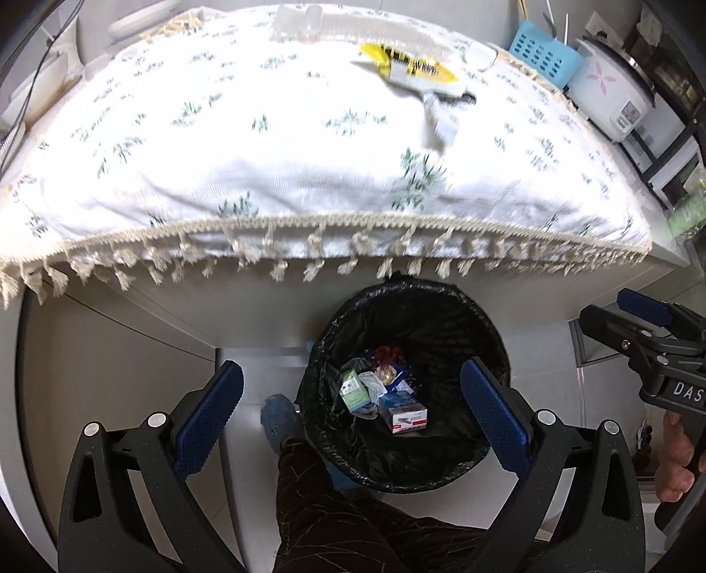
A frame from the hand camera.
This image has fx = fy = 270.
How far is the black-lined trash bin at <408, 388> from me, looking through this camera?
=> 21.3 inches.
How far does the camera sit from the red-and-white box at <409, 419>?
=> 17.1 inches.
What distance is the green carton at <353, 391> from the camera at?
=> 19.5 inches.
Can you tell how far the white floral tablecloth at <309, 168> is from the camera?
=> 5.3 inches.
